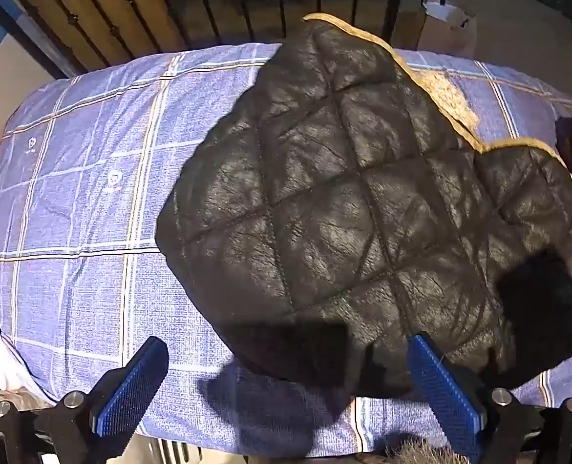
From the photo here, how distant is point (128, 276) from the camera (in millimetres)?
385

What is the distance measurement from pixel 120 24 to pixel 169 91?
2.066ft

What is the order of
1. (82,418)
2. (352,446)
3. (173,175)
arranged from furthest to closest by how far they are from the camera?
(173,175)
(352,446)
(82,418)

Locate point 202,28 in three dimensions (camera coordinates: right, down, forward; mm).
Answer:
(-282, -699, 827)

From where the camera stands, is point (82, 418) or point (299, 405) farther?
point (299, 405)

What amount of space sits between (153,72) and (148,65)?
34 mm

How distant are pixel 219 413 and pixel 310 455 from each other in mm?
127

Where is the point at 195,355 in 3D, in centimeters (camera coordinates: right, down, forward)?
(-11.5, 15.5, 34.5)

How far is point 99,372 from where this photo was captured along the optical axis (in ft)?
1.12

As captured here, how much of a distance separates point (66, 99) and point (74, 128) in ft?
0.40

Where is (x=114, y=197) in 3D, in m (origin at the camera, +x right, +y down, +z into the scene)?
(-0.276, -0.059, 0.426)

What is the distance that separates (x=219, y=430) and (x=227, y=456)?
78.2 centimetres

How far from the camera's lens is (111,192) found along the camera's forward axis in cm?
42.8

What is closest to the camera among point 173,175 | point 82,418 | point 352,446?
point 82,418

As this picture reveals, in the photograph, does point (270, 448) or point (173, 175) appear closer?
point (270, 448)

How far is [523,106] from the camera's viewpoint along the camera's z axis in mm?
387

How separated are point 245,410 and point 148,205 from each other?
0.32 m

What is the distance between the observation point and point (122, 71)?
49.2 centimetres

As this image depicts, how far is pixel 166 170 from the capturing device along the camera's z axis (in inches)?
16.83

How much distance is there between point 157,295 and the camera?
0.37m

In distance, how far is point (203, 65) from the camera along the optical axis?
470mm

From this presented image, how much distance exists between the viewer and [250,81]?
18.00 inches
